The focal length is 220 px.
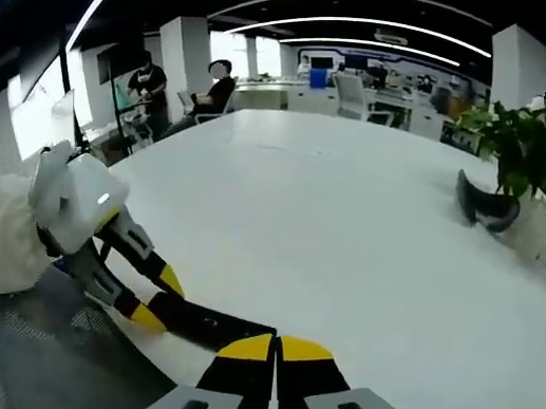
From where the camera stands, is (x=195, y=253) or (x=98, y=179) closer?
(x=98, y=179)

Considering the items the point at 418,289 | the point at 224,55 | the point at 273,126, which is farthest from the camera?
the point at 224,55

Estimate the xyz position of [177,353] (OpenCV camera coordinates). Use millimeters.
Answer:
(-99, 150, 175)

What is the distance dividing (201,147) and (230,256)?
0.515 meters

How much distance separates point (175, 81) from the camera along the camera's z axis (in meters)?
3.304

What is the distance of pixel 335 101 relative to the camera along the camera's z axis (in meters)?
2.277

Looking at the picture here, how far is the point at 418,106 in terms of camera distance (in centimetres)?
219.5

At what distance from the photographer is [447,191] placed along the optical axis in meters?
0.426

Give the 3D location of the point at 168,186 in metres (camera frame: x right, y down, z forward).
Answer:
(-0.242, -0.046, 0.476)

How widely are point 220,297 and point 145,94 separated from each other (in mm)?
2545

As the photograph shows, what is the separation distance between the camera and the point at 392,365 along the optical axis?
15.2 centimetres

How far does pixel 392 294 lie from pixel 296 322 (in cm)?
12.2

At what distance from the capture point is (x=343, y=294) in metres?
0.232

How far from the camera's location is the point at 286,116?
102.7 cm

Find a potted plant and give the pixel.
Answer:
[526, 151]

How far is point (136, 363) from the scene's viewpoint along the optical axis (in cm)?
15.6

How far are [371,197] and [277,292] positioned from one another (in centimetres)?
27.2

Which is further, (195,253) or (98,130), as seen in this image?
(98,130)
